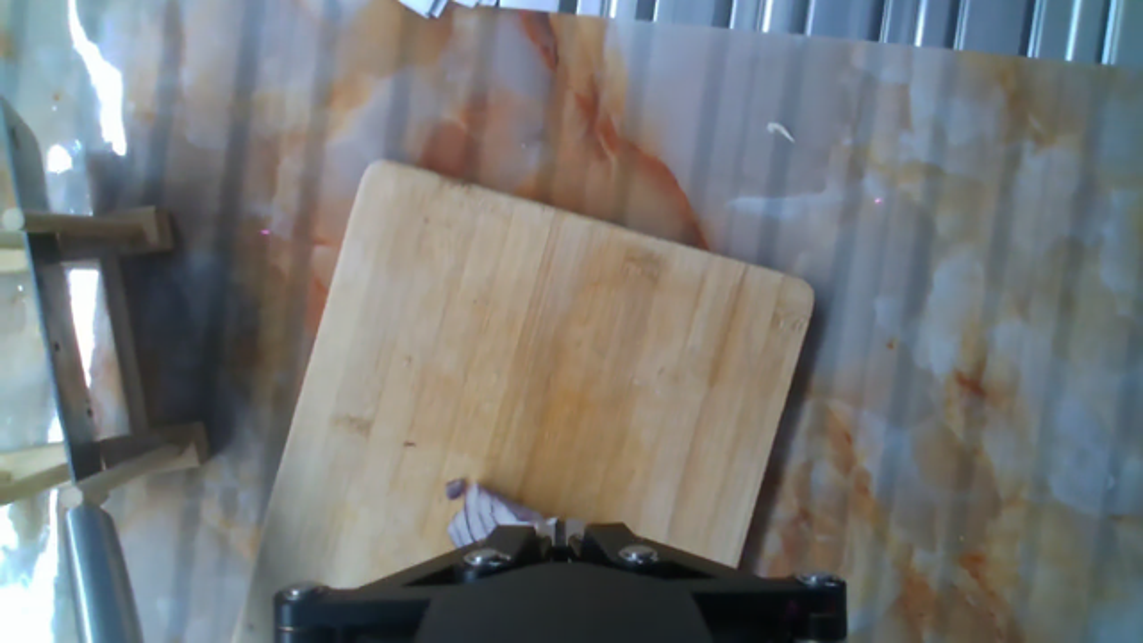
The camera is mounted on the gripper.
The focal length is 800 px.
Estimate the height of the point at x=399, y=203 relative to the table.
1.8cm
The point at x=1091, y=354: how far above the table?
0.0cm
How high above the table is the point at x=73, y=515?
9.6cm
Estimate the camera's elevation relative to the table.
42.1cm
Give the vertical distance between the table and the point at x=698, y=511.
1.8cm
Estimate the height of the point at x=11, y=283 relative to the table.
0.0cm
